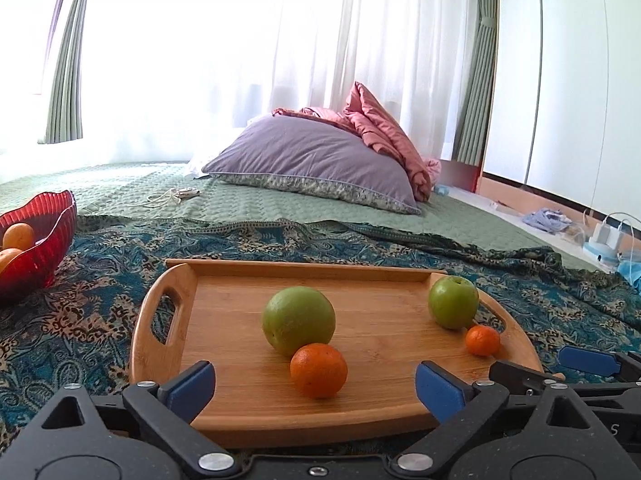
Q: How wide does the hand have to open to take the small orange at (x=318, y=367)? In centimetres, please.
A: 4.1 centimetres
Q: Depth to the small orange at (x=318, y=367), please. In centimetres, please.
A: 22.6 centimetres
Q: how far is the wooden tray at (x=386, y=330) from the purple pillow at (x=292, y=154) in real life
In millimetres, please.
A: 801 millimetres
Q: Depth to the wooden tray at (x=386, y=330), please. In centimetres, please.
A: 33.4 centimetres
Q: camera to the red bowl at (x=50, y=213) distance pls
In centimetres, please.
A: 38.4 centimetres
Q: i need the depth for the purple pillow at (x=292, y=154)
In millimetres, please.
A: 988 millimetres
